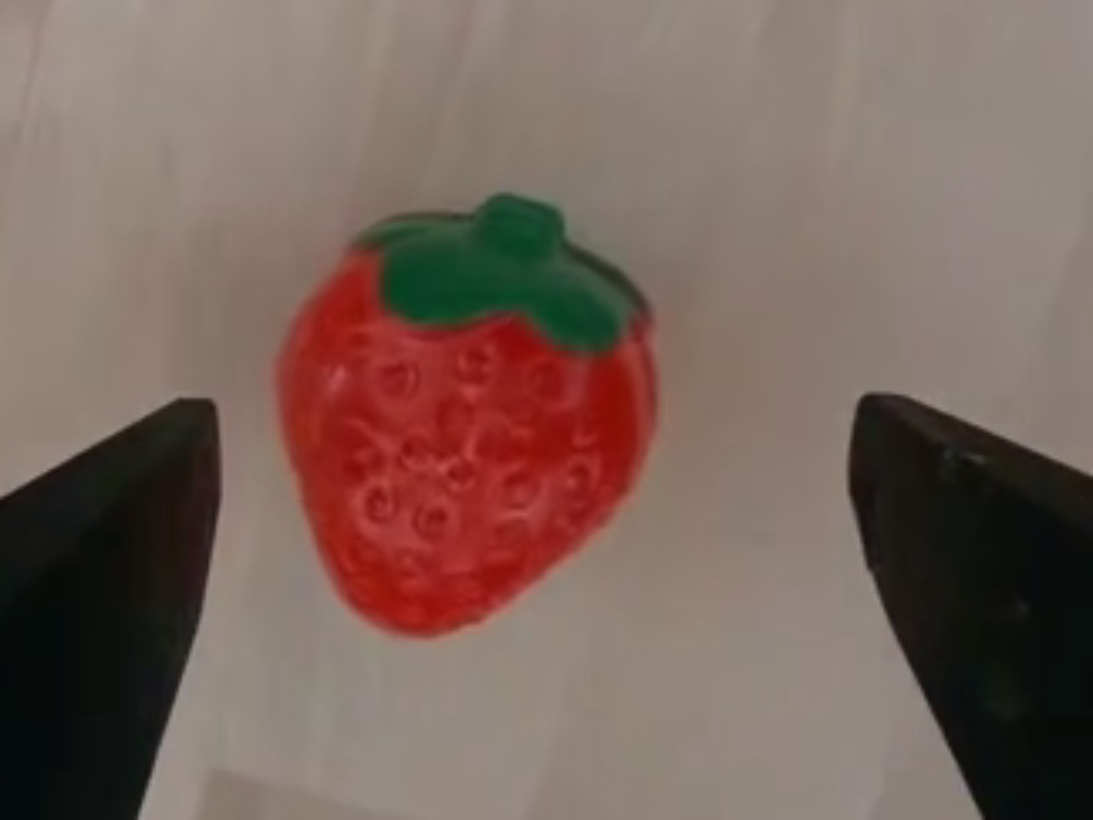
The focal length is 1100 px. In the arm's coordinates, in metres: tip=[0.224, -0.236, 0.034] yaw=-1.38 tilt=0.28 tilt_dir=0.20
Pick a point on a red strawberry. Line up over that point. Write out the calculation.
Red strawberry: at (460, 362)
Where the gripper would land: (509, 446)
Gap right in the image ~ -0.004 m
Gap up in the image ~ 0.009 m
Image right, in the arm's axes = (cos(yaw), sin(yaw)) = (cos(-1.38), sin(-1.38)) = (0.190, -0.982)
Image up, in the arm's axes = (-sin(yaw), cos(yaw)) = (0.982, 0.190)
Move = gap right * image right + gap up * image up = -0.004 * (0.190, -0.982) + 0.009 * (0.982, 0.190) = (0.008, 0.006) m
Goal = tip + move = (0.224, -0.236) + (0.008, 0.006) = (0.232, -0.230) m
Distance to move = sqrt(0.008**2 + 0.006**2) = 0.010 m
Lined up before the move (within 0.02 m)? 0.010 < 0.02, so yes
